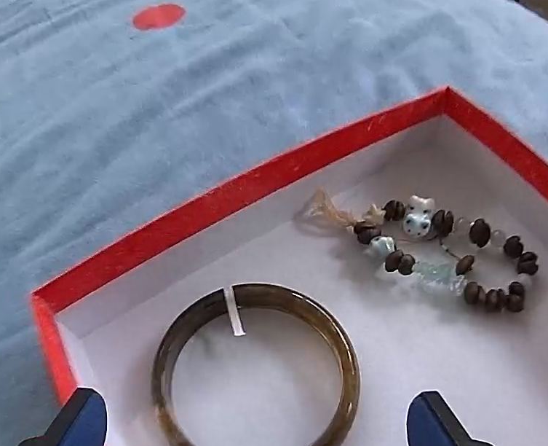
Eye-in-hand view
- pixel <57, 60> distance from lens (centimetres): 31
- pixel <86, 1> distance from lens (centimetres): 38
- pixel <74, 127> distance from lens (centimetres): 25
- pixel <460, 28> distance from lens (centimetres): 29
- pixel <58, 192> distance from lens (centimetres): 22
- pixel <95, 33> distance from lens (centimetres): 33
- direct distance pixel <460, 28>–pixel <58, 192> (centimetres): 29
